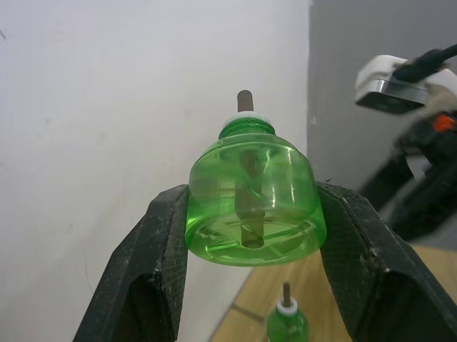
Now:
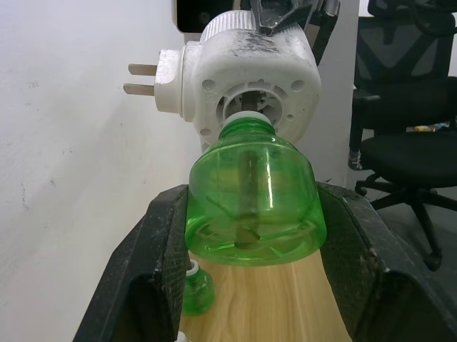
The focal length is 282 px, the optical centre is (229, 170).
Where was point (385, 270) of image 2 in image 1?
on the gripper
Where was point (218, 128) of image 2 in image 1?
moved
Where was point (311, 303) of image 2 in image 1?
out of view
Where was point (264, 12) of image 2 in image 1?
moved
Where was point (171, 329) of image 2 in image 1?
on the gripper
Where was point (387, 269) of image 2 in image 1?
on the gripper
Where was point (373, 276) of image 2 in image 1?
on the gripper
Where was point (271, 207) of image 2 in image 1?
moved
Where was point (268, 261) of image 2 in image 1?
on the gripper
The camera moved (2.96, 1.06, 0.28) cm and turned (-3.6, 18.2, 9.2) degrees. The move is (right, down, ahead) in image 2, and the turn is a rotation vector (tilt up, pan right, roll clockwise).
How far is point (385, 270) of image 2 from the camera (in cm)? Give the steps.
Match in image 1: it moves with the camera, so can't triangulate
Depth ≈ 5.6 cm
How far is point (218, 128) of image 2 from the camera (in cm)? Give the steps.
Match in image 1: it moved, so can't triangulate
Depth ≈ 12.1 cm
